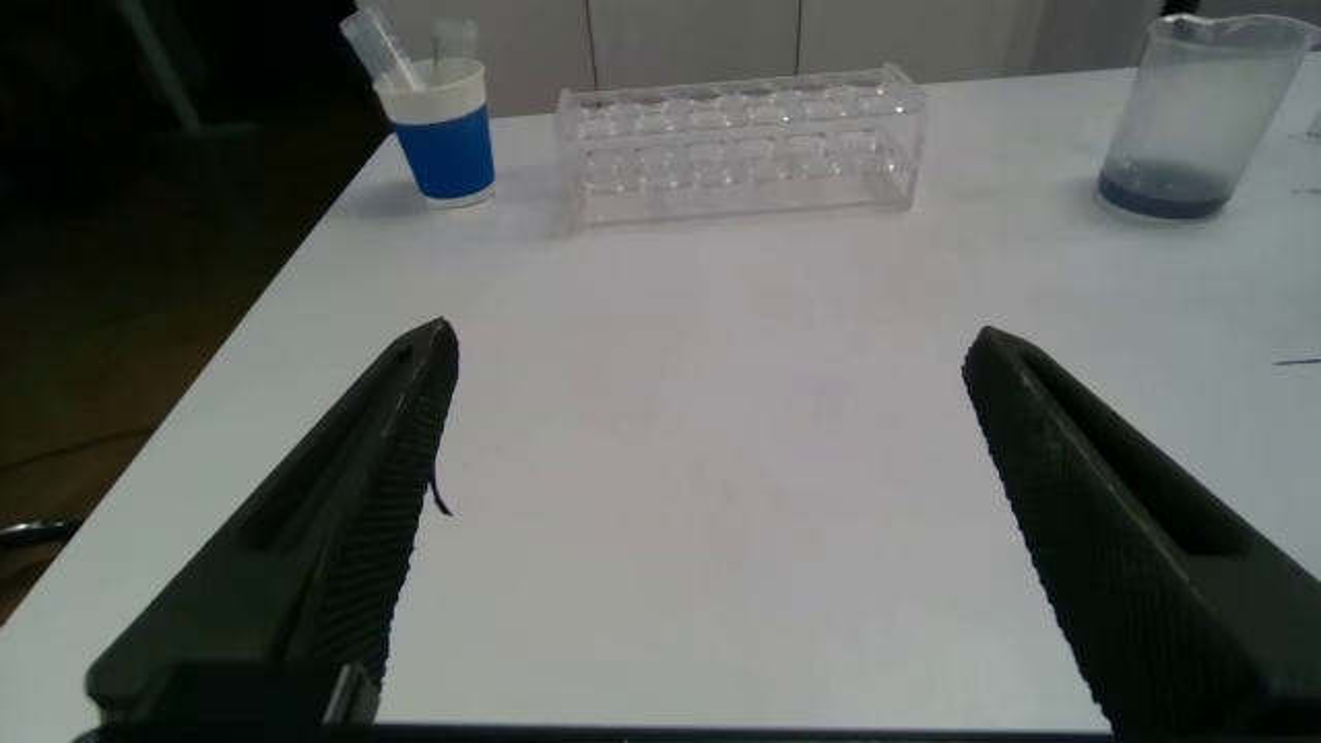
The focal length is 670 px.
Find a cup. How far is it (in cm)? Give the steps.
Position in the image: (438, 114)
Opposite edges: (422, 62), (479, 199)
Span in pixels = √((479 - 422)² + (199 - 62)²) = 148 px
True span ≈ 10.9 cm
Distance from the camera = focal length · true span / span in pixels = 670 · 10.9 / 148 = 49.3 cm
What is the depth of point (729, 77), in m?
1.323
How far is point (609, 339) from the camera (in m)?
0.372
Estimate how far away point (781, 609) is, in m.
0.243
